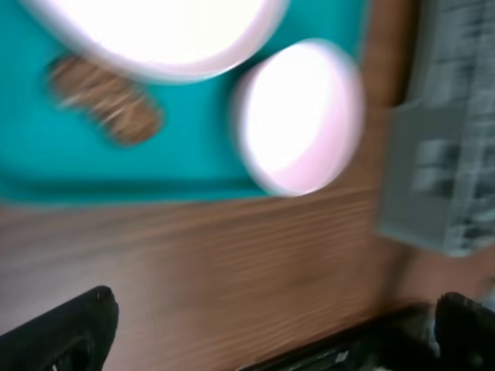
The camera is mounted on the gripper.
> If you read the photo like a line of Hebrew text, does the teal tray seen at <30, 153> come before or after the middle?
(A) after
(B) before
(A) after
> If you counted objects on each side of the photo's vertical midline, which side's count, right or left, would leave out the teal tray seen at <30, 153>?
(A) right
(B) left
(A) right
